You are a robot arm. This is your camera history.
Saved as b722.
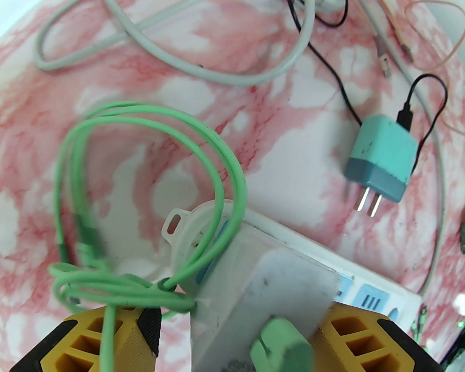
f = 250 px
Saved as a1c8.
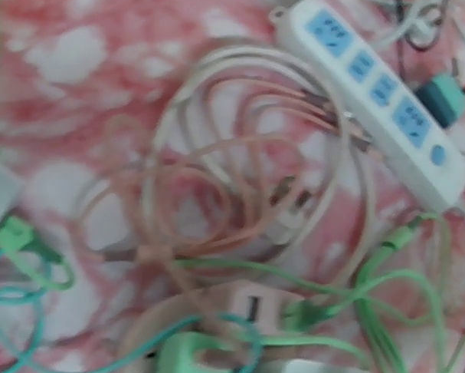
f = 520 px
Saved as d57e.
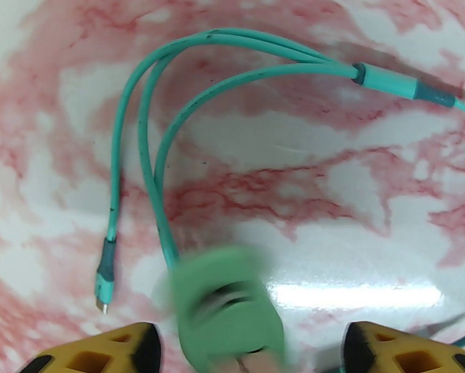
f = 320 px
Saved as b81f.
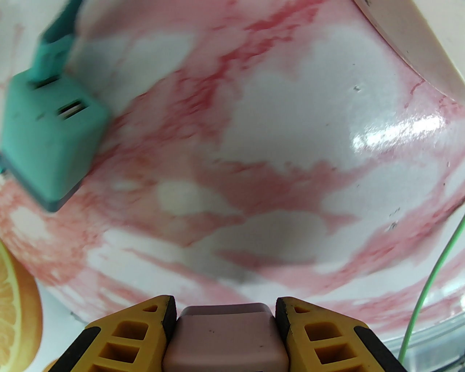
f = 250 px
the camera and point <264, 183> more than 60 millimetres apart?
yes
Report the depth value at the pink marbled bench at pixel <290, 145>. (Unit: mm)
70 millimetres
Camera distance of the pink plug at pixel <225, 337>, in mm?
66 millimetres
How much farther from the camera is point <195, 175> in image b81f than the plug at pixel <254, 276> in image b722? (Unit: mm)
26 millimetres
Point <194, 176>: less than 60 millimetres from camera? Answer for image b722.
no
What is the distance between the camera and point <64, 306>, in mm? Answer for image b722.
120 millimetres
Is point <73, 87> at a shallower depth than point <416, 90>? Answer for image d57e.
no
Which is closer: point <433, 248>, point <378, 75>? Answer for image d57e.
point <378, 75>
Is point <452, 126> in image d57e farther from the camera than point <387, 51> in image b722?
no
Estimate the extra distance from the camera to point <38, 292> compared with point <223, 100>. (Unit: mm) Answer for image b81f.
261 millimetres
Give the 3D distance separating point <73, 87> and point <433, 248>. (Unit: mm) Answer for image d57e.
170 millimetres
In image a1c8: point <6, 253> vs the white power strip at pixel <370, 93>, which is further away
the white power strip at pixel <370, 93>
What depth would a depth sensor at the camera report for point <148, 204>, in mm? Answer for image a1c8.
301 millimetres
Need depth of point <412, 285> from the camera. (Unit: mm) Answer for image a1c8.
371 millimetres
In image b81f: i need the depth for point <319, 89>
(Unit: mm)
58 millimetres
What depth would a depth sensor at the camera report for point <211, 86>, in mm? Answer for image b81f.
64 millimetres
